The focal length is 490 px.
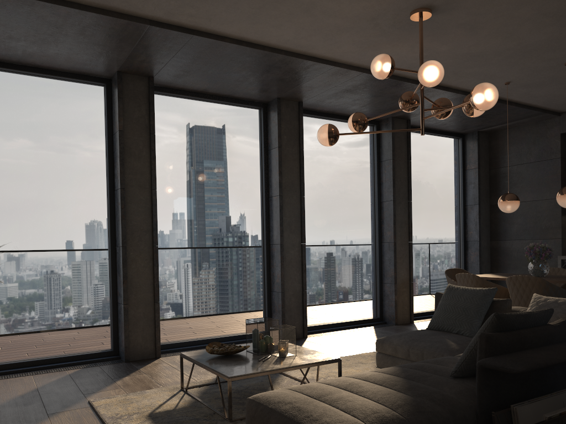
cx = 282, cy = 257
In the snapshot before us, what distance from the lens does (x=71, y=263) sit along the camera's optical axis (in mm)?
5059

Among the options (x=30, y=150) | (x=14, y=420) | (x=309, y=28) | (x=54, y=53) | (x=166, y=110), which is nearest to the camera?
(x=14, y=420)

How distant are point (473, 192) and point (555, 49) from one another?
11.3 ft

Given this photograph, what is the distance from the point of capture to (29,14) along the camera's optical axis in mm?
3788

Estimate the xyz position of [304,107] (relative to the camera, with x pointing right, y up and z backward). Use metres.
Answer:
(0.28, 1.97, -6.44)

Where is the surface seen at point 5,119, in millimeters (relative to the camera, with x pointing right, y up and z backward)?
(-2700, 1335, -4746)

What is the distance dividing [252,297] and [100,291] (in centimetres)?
184

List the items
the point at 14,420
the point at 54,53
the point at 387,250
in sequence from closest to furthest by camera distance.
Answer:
1. the point at 14,420
2. the point at 54,53
3. the point at 387,250

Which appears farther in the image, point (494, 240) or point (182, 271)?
point (494, 240)

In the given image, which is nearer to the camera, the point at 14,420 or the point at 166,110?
the point at 14,420

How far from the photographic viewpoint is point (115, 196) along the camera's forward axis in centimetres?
522

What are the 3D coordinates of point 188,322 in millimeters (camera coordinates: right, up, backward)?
(-1112, -775, -5725)

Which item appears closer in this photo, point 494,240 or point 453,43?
point 453,43

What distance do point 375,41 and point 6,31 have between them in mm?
3191

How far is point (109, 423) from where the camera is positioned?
3.21 metres

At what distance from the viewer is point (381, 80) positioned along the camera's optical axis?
547 cm

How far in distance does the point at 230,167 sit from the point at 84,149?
1.69m

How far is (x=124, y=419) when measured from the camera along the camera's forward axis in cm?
327

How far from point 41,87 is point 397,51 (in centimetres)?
356

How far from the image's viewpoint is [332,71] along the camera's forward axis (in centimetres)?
515

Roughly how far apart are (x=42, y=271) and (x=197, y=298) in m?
1.68

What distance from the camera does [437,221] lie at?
794 cm

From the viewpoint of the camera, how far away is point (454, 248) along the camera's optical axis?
816 cm
